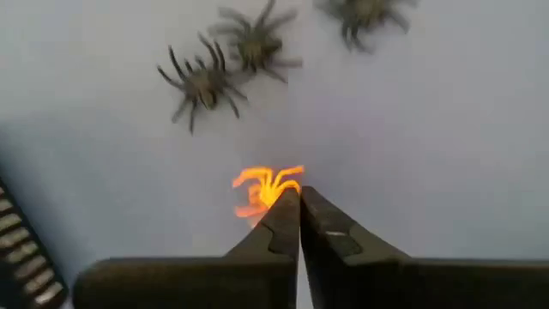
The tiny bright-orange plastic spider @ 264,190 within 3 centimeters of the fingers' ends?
yes

